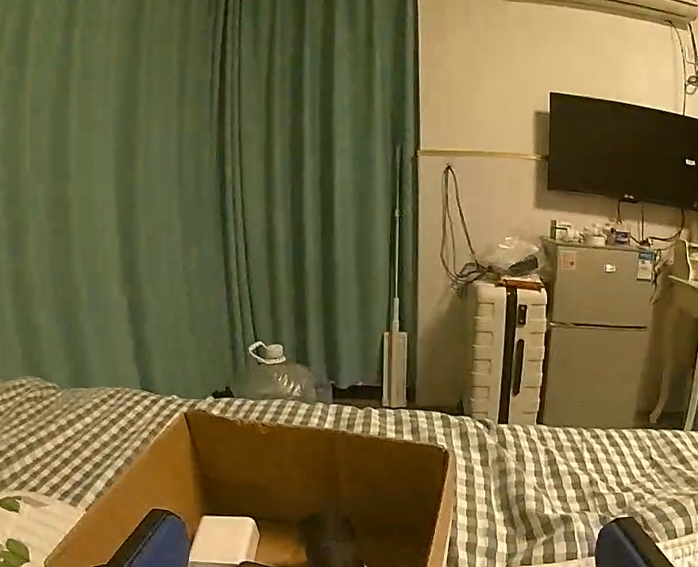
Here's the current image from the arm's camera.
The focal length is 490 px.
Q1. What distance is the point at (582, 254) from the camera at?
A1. It's roughly 164.0 cm from the lens.

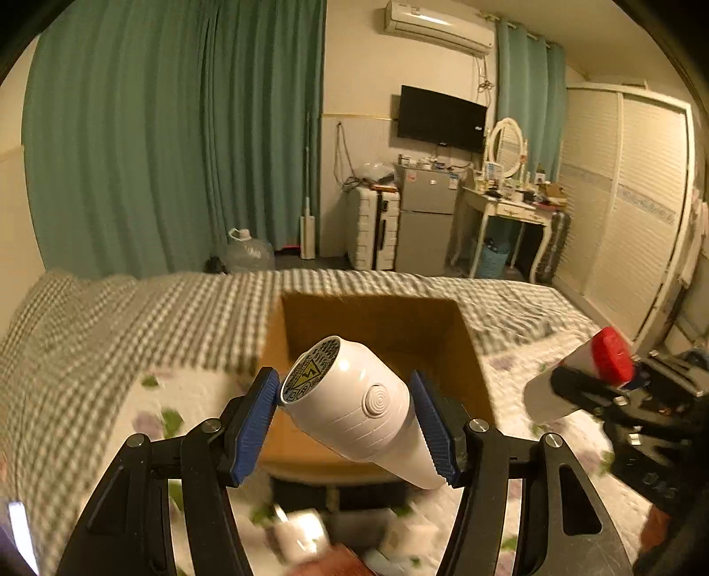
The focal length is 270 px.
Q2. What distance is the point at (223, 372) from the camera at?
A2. It's roughly 33.8 cm from the lens.

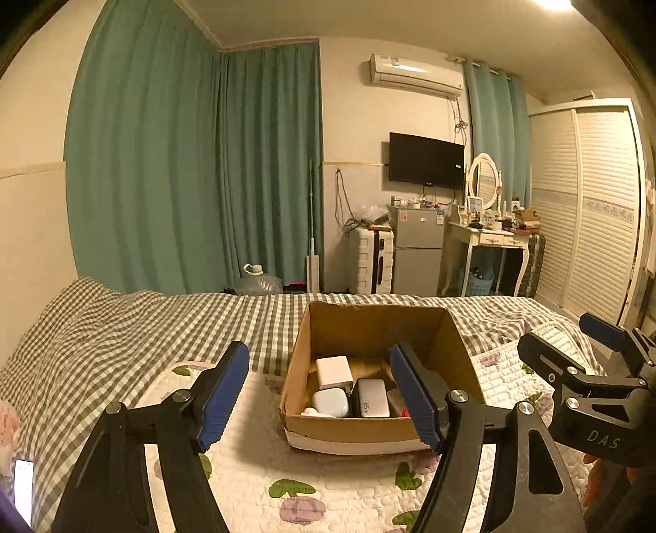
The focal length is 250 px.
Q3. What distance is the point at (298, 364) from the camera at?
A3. It's roughly 29.6 cm from the lens.

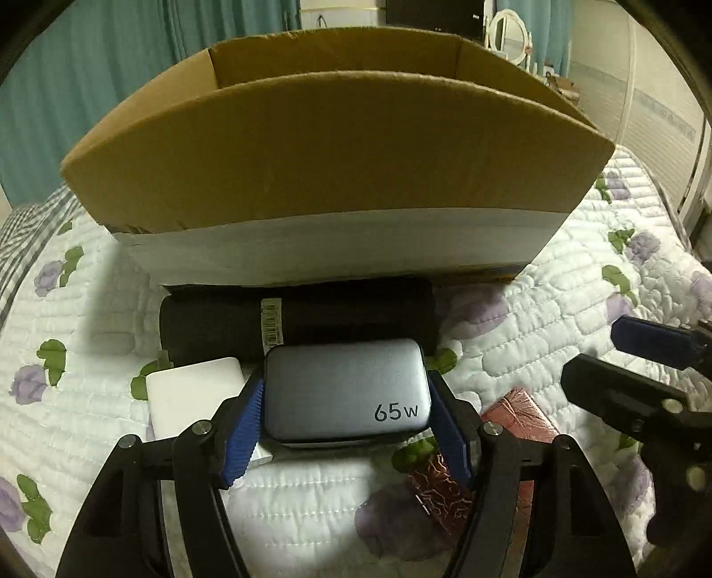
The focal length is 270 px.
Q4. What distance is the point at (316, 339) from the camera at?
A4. It's roughly 12.2 cm from the lens.

